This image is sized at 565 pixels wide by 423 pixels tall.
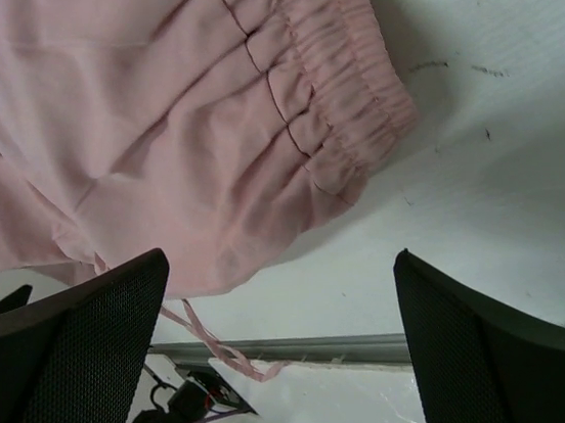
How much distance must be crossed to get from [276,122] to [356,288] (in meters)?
0.152

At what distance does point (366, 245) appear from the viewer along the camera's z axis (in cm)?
23.7

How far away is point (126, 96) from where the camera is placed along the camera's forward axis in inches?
6.76

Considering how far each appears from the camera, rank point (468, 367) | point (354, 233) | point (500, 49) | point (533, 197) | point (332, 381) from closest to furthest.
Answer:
point (468, 367) < point (500, 49) < point (533, 197) < point (354, 233) < point (332, 381)

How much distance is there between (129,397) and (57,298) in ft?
0.132

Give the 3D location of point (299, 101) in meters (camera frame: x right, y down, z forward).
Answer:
(0.006, -0.041, 0.151)

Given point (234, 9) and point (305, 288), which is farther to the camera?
point (305, 288)

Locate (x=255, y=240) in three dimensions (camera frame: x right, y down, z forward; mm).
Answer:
(-12, 13, 178)

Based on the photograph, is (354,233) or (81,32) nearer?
(81,32)

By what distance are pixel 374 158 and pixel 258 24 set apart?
6.5 cm

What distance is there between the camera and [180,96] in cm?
16.5

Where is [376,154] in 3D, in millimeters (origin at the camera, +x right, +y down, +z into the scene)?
(35, -22, 150)

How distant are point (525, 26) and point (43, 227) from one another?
1.895 ft

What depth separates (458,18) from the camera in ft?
0.445

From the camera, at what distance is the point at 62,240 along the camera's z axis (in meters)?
0.525

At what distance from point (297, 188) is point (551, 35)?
0.100 m

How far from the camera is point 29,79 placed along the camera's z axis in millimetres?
203

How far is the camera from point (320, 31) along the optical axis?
0.140 metres

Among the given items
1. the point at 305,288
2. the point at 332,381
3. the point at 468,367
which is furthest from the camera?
the point at 332,381

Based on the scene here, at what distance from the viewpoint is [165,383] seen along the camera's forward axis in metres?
0.898

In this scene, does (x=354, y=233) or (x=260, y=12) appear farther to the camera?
(x=354, y=233)

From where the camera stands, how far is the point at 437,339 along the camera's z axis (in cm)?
10.2

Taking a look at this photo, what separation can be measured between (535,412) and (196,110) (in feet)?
0.487
